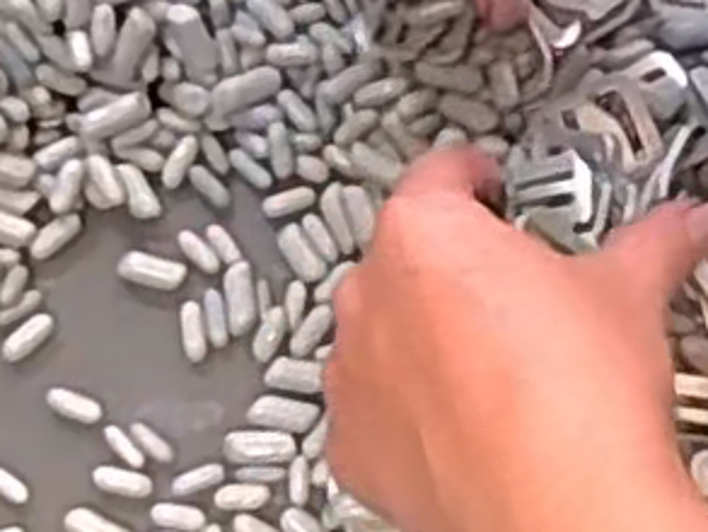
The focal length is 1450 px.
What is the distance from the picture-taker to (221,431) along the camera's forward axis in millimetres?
424

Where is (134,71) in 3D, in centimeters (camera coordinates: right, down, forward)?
(-6.6, -5.9, 43.3)

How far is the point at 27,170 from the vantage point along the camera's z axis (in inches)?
16.92

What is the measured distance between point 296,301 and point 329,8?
92 mm

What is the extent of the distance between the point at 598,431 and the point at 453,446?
33 millimetres

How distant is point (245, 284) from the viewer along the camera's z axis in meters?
0.428

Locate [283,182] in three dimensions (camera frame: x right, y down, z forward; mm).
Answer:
(-21, -25, 434)

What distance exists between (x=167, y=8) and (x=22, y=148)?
61mm

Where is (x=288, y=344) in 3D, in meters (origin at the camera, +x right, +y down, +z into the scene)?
(-0.019, 0.023, 0.425)

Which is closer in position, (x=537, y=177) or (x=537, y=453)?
(x=537, y=453)

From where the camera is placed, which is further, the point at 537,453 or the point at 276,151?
the point at 276,151

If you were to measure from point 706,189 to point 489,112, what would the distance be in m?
0.066

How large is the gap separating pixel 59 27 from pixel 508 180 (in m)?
0.139

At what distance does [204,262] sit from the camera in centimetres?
43.0

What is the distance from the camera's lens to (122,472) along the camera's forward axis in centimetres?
42.0

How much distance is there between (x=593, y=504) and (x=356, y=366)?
74mm

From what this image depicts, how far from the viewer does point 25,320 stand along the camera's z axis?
42.6cm

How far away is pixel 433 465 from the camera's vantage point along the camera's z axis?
31.9cm

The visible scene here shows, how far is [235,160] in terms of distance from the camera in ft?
1.434

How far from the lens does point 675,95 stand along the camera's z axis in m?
0.421
